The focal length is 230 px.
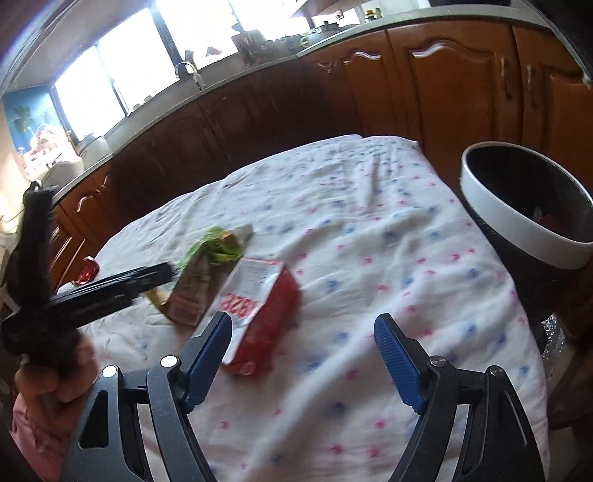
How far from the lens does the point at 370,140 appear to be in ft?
1.113

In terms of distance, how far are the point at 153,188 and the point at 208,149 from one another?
47.8 cm

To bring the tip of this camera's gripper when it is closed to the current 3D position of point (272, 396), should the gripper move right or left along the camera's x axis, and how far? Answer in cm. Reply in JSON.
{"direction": "left", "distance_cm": 1.9}

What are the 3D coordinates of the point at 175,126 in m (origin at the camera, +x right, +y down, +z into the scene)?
(-0.809, -0.824, 1.142)

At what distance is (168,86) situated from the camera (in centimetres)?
131.1

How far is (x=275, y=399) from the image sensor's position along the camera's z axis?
0.411ft

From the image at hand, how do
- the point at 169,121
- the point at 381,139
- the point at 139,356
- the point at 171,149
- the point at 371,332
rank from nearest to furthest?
the point at 371,332, the point at 139,356, the point at 381,139, the point at 169,121, the point at 171,149

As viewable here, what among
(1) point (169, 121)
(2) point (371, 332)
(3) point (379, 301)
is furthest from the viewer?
(1) point (169, 121)

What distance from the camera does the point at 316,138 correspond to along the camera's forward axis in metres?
1.496

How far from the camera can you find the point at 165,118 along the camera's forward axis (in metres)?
1.078

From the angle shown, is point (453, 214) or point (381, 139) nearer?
point (453, 214)

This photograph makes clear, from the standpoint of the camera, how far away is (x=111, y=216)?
948mm

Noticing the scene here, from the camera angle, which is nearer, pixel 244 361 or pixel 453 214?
pixel 244 361

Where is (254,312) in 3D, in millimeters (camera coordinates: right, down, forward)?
(-31, 38, 148)

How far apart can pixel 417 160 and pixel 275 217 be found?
8.00 inches

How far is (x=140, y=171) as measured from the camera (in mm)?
1212

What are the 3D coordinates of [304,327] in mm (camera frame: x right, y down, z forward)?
(3, 52, 159)

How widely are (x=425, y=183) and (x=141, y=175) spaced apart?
166.8 cm

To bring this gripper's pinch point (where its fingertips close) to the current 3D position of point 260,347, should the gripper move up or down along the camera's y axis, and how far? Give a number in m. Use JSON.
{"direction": "down", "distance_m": 0.027}

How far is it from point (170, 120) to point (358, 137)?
1257mm

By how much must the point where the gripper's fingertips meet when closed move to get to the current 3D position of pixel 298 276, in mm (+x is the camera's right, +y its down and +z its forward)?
(-3, -18, 68)

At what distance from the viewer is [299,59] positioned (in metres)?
1.093

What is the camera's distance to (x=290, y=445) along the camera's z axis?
97 mm

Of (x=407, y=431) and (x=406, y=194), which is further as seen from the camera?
(x=406, y=194)

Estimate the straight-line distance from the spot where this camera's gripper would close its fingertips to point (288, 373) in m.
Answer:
0.044

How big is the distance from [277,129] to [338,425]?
160.4cm

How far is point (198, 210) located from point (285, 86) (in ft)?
4.340
